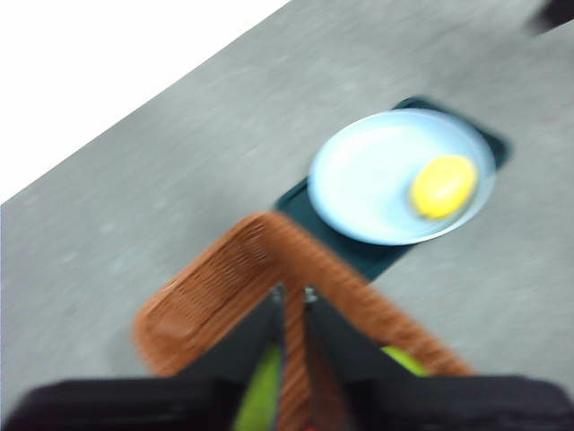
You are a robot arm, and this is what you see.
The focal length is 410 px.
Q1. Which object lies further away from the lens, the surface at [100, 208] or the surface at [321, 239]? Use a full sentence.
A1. Of the surface at [100, 208] and the surface at [321, 239], the one farther from the camera is the surface at [100, 208].

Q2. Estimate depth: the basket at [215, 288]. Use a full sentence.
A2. The basket at [215, 288] is at a depth of 18.0 inches.

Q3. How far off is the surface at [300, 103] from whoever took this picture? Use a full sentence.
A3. Measured from the camera, the surface at [300, 103] is 25.1 inches away.

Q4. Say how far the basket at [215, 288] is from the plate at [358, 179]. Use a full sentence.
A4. The real-world distance between the basket at [215, 288] and the plate at [358, 179] is approximately 8.8 inches.

